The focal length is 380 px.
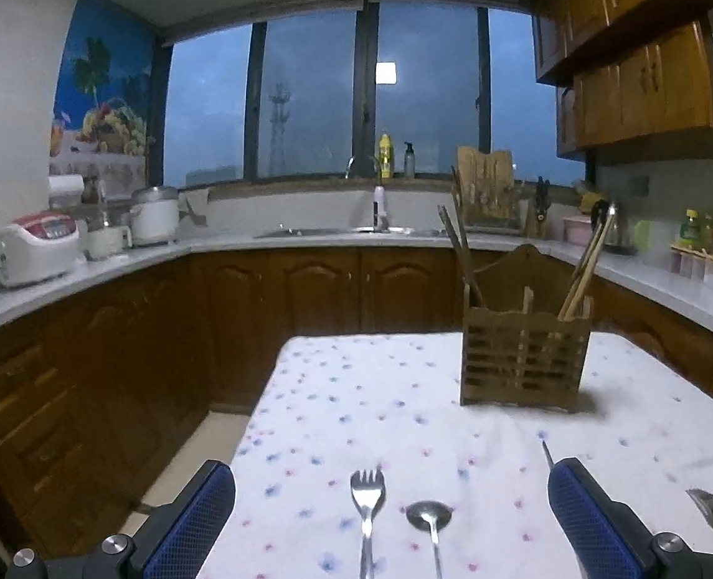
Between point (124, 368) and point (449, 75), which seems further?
point (449, 75)

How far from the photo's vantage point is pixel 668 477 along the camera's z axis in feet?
0.903

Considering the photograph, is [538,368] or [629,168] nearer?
[538,368]

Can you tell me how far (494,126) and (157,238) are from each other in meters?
1.724

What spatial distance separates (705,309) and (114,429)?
158.9 centimetres

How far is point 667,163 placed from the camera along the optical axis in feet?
3.906

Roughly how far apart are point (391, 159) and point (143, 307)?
1.294 metres

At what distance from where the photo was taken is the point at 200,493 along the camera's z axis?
80 millimetres

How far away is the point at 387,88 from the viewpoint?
1.828 meters

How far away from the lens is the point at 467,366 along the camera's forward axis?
459 mm

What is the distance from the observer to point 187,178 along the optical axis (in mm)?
2053

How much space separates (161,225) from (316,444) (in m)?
1.583

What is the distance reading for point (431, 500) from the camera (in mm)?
293

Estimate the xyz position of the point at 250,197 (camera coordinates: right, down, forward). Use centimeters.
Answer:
(-54.9, -48.2, 195.4)

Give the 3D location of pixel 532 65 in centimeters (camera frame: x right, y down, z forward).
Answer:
(90.6, -126.5, 174.4)

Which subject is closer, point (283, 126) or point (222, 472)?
point (222, 472)

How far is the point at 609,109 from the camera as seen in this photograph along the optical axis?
125.6 cm
